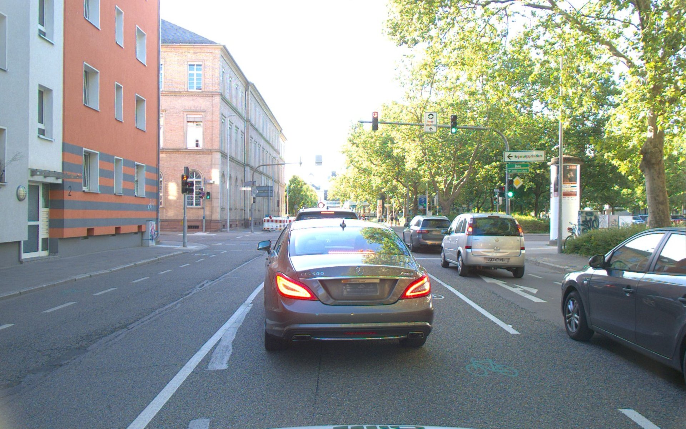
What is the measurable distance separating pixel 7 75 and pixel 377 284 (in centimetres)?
1328

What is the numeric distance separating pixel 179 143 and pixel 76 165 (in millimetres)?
25964

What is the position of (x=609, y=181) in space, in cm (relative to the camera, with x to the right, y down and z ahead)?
(2449, -263, 5409)

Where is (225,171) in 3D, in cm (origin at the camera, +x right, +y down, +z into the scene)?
(-994, -302, 4675)

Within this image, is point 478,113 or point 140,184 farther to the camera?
point 478,113

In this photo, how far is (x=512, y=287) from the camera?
1257 cm

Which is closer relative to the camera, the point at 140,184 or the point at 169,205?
the point at 140,184

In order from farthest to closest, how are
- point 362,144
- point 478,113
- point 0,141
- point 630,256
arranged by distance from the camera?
point 362,144
point 478,113
point 0,141
point 630,256

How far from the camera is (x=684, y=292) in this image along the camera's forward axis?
520 cm

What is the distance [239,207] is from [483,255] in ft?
136

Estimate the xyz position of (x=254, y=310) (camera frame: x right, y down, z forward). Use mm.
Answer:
(-1510, 1510, 9221)

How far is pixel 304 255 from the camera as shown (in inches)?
222

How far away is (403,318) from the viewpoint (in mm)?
5608

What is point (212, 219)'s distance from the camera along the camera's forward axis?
4409 cm

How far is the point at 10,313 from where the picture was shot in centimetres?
923

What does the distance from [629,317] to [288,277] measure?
3.63 m

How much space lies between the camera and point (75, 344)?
7034 millimetres

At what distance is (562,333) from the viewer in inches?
303

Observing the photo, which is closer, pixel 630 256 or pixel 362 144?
pixel 630 256

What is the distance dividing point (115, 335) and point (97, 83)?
1539 cm

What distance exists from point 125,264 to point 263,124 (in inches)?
2094

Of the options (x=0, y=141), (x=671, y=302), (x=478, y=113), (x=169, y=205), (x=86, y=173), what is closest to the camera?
(x=671, y=302)

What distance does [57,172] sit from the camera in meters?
17.5
